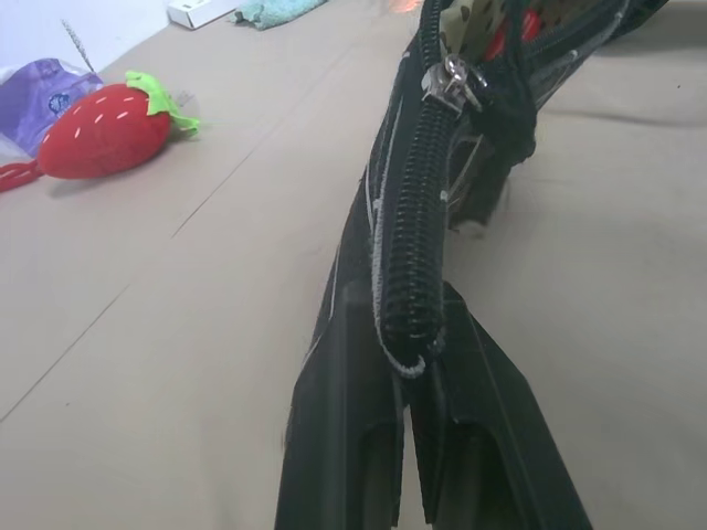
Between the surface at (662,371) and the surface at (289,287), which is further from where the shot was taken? The surface at (289,287).
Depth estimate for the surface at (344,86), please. 0.345 meters.
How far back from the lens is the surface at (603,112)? 0.237 meters.
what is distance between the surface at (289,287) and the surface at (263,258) 0.029 meters.
